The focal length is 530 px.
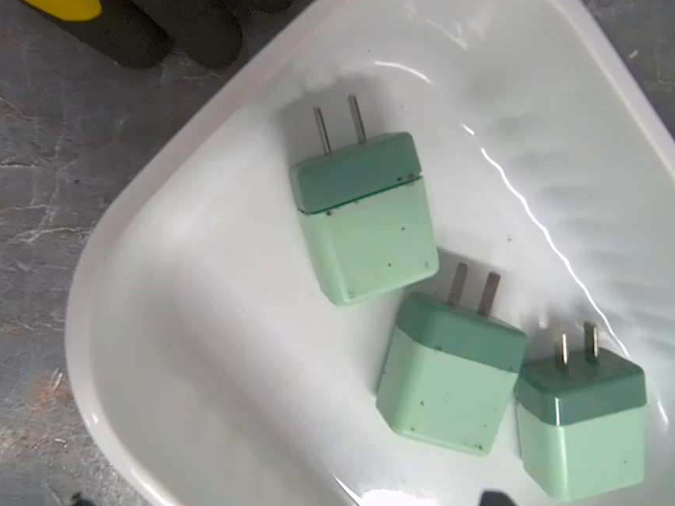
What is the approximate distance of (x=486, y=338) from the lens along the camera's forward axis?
191 mm

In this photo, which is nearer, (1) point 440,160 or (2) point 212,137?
(2) point 212,137

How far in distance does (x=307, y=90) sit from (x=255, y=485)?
0.134 m

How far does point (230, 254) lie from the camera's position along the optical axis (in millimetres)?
189

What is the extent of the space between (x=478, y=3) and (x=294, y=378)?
133 millimetres

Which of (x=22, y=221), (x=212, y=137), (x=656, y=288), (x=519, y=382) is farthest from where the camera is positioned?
(x=519, y=382)

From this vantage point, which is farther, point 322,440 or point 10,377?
point 322,440

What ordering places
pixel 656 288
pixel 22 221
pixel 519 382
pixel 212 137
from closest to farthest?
pixel 212 137, pixel 22 221, pixel 656 288, pixel 519 382

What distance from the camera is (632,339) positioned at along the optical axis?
228 mm

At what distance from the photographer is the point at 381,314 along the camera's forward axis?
0.208 m

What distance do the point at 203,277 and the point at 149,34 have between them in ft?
0.259

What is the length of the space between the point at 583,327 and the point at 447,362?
7.3 cm

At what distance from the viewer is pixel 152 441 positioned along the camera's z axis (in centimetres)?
14.1

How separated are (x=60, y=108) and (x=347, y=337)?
0.129 meters

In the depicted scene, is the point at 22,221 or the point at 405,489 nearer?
the point at 22,221

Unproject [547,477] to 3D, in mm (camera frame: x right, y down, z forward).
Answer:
(78, 80, 212)

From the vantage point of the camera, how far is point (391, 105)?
0.198 m

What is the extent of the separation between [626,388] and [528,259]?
0.055 m

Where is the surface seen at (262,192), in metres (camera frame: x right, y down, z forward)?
(-0.028, -0.020, 0.188)

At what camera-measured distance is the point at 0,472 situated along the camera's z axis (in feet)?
0.597

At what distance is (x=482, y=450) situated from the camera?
0.197m

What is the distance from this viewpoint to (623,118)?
150 millimetres

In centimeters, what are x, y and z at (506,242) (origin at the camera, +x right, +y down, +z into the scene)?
(6.4, -0.4, 21.6)
